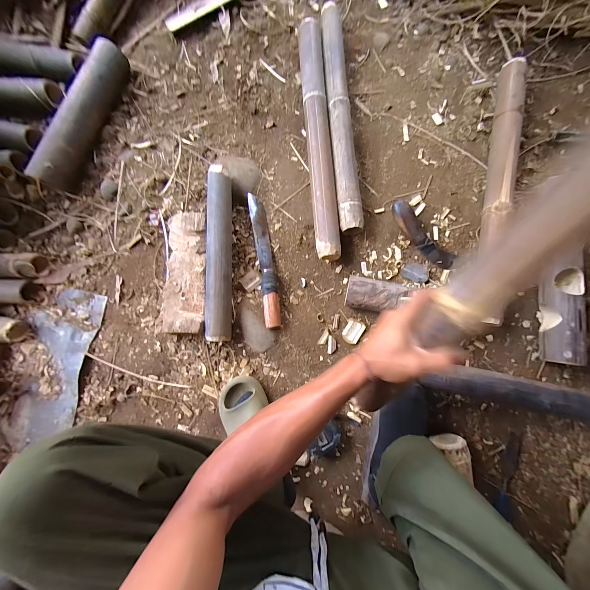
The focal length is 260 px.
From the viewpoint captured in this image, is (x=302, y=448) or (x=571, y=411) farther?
(x=571, y=411)

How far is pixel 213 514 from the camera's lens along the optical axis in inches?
9.55

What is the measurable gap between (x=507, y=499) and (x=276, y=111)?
1.076 m

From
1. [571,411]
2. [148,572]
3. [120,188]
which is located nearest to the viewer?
[148,572]

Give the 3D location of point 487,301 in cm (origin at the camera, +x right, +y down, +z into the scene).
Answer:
(18.0, 0.6, 23.9)

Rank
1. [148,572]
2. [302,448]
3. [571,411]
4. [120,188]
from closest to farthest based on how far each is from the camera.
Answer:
[148,572] < [302,448] < [571,411] < [120,188]

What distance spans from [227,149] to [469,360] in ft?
2.660

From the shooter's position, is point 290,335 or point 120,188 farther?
point 120,188

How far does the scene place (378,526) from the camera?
0.545m

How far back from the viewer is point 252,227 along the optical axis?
64.9 cm

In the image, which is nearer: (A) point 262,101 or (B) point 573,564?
(B) point 573,564

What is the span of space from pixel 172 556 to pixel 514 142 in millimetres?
915

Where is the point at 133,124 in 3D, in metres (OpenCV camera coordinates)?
(-0.457, -0.483, 0.724)

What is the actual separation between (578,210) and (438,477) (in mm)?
322

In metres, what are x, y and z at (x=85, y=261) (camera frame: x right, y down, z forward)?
(-0.543, -0.087, 0.662)

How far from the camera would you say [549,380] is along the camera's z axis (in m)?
0.569

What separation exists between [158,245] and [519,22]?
3.617 feet

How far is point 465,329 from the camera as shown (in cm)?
26.1

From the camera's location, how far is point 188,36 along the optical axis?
0.755 m

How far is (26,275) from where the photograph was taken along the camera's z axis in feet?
2.046

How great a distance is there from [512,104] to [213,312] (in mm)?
856

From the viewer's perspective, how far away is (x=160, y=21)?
75.6cm

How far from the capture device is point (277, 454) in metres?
0.285
